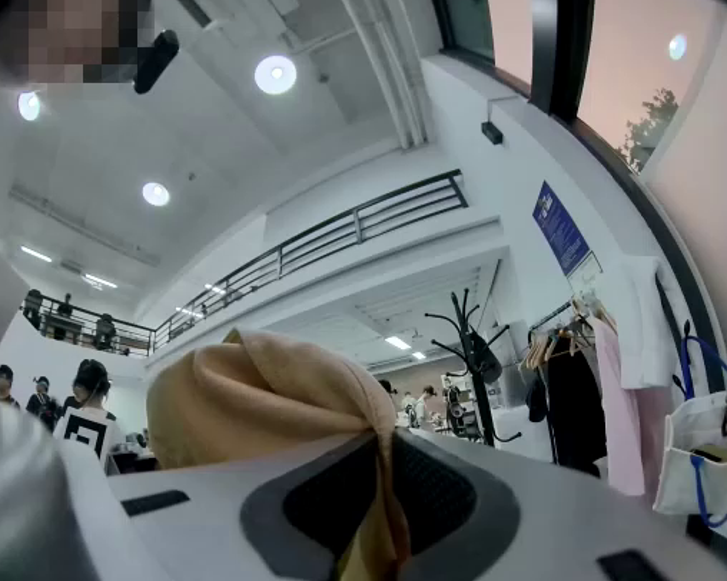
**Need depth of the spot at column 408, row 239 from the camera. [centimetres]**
201.8

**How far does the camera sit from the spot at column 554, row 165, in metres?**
0.748

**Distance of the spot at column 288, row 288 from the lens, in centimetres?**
245.0

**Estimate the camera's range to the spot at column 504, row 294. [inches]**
84.4

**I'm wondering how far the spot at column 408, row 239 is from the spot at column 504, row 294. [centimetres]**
127.1

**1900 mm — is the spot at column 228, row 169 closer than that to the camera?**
No

